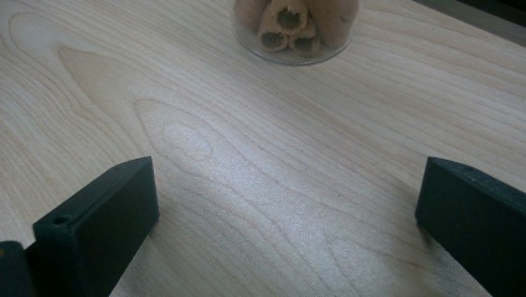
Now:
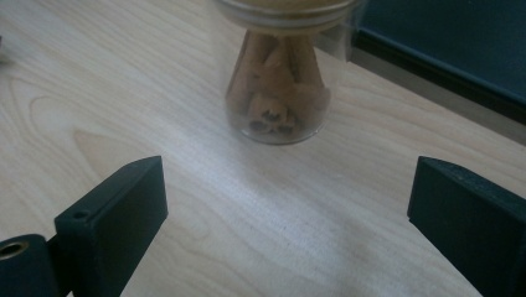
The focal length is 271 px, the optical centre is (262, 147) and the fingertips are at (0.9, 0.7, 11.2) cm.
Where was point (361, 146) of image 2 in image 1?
[391, 69]
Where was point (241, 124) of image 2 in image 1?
[251, 43]
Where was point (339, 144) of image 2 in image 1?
[365, 66]
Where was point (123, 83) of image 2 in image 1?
[117, 1]
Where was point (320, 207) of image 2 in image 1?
[345, 131]
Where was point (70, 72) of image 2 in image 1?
out of view
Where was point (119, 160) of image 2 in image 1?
[109, 76]
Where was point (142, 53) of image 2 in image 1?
out of view
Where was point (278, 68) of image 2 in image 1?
out of view
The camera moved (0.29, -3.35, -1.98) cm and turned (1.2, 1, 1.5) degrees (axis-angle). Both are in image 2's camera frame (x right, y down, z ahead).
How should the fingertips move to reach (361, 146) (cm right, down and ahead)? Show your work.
In image 1: (391, 69)
Lens distortion: small
Without the rotation = (391, 69) rotated by (-1.2, -1, -1.5) degrees = (383, 72)
Shift in y = 72 - 146 = -74 px
Pixels from centre = 72 - 147 = -75 px
Depth = (focal length * move down - pixels from centre * move ahead) / shift = (271 * (-3.35) - (-75) * (-1.98)) / (-74) = (-907.85 - 148.5) / (-74) = -1056.35 / (-74) = 14.3 cm
Right of the camera = (x - centre x) * depth / focal length = (361 - 262) * 14.3 / 271 = 5.2 cm
Down from the camera = (y - centre y) * depth / focal length = (146 - 147) * 14.3 / 271 = -0.1 cm
Offset = (right, down, depth) - fingertips = (5.2, -0.1, 14.3) - (0.9, 0.7, 11.2) = (4.3, -0.8, 3.1) cm
Would the fingertips close on that exact spot? no
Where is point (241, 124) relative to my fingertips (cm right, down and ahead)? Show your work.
In image 1: (251, 43)
Lens distortion: small
Without the rotation = (251, 43) rotated by (-1.2, -1, -1.5) degrees = (244, 50)
Shift in y = 50 - 124 = -74 px
Pixels from centre = 50 - 147 = -97 px
Depth = (focal length * move down - pixels from centre * move ahead) / shift = (271 * (-3.35) - (-97) * (-1.98)) / (-74) = (-907.85 - 192.06) / (-74) = -1099.91 / (-74) = 14.9 cm
Right of the camera = (x - centre x) * depth / focal length = (241 - 262) * 14.9 / 271 = -1.2 cm
Down from the camera = (y - centre y) * depth / focal length = (124 - 147) * 14.9 / 271 = -1.3 cm
Offset = (right, down, depth) - fingertips = (-1.2, -1.3, 14.9) - (0.9, 0.7, 11.2) = (-2.1, -2.0, 3.7) cm
Would the fingertips close on that exact spot? no
